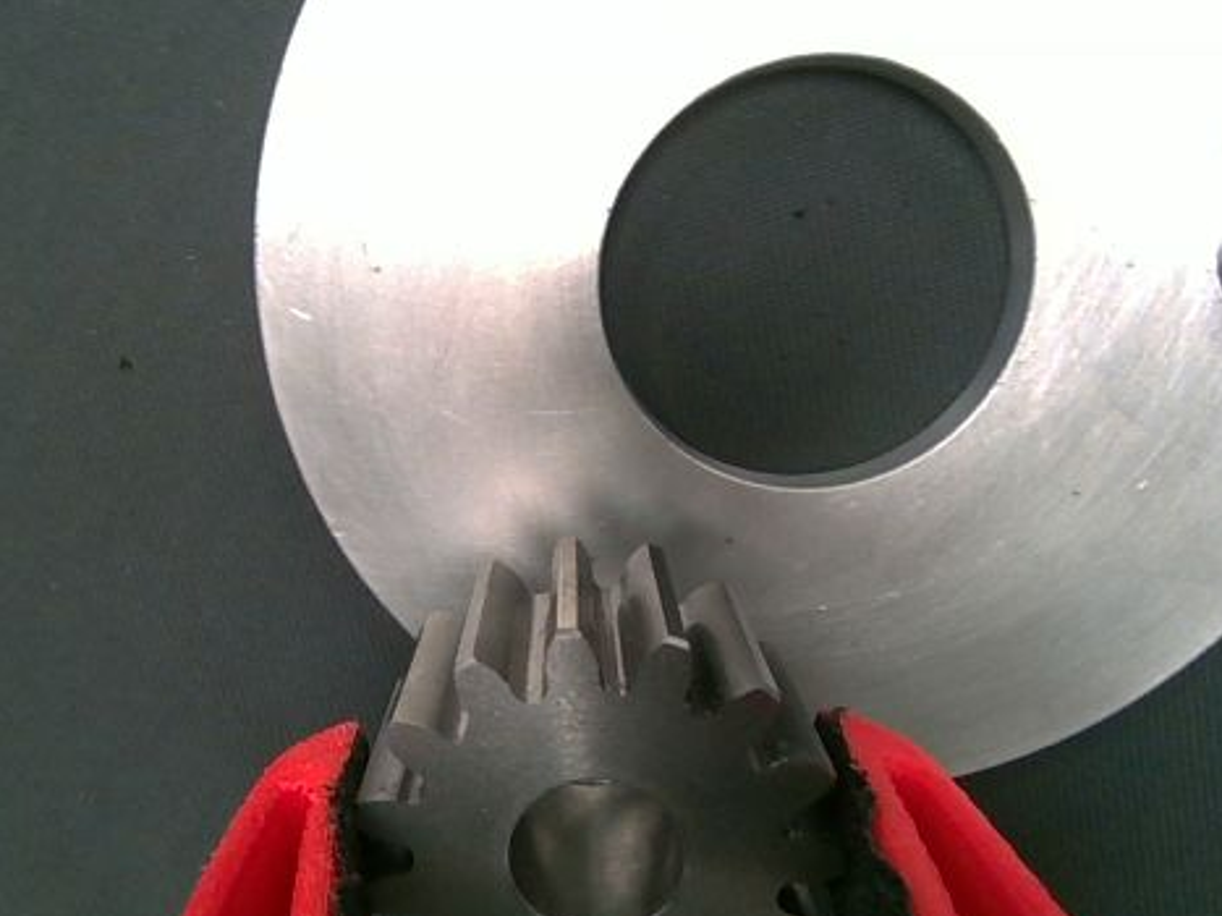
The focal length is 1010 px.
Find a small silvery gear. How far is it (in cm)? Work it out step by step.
Position in the image: (587, 836)
Edges: (359, 794), (822, 794)
Apparent span = 822 - 359 = 463 px
True span ≈ 3.9 cm
Distance = focal length × true span / apparent span = 1010 × 3.9 / 463 = 8.5 cm
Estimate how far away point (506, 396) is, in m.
0.13
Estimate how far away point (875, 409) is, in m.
0.13
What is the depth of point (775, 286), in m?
0.13
